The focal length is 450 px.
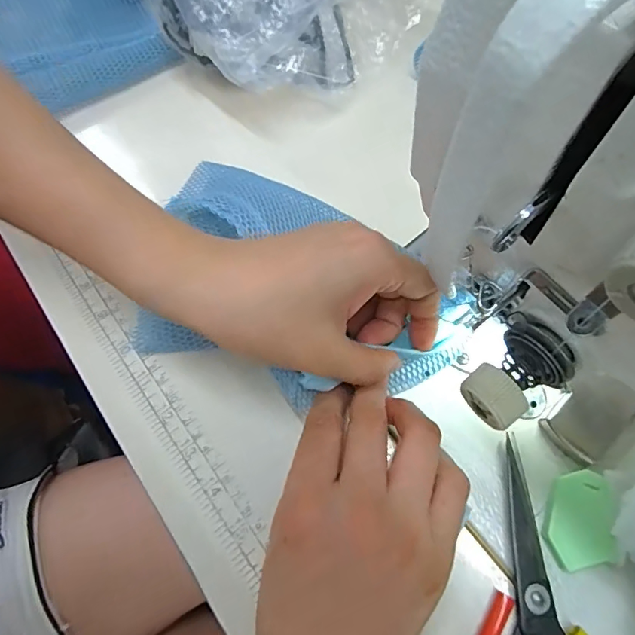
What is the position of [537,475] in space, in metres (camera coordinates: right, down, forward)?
(0.121, 0.084, 0.249)

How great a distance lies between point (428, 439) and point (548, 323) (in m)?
0.091

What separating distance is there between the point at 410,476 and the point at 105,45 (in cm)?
40.2

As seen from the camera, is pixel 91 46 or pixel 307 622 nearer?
pixel 307 622

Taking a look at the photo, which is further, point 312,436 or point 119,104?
point 119,104

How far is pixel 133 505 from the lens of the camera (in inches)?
16.78

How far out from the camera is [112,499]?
0.424m

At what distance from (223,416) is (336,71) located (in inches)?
10.70

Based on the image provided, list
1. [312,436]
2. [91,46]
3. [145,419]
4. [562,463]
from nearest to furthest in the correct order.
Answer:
[312,436] → [562,463] → [145,419] → [91,46]

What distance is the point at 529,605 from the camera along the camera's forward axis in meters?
0.222

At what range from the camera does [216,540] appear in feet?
0.845

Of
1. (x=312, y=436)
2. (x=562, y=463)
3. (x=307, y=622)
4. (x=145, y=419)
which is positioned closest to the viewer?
(x=307, y=622)

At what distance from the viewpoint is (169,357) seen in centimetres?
29.4

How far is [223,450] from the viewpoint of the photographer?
271 mm

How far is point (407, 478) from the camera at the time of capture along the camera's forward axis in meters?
0.205

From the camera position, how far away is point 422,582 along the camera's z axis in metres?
0.195

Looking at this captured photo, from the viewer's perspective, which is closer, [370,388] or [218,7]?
[370,388]

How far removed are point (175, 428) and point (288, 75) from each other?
9.75 inches

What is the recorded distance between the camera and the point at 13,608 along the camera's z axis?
0.396m

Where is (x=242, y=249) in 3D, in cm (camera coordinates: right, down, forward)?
(-3.3, -3.3, 20.8)

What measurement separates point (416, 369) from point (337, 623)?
0.425 ft

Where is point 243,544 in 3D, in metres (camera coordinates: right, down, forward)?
(-0.036, 0.114, 0.254)

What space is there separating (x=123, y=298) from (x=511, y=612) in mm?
280
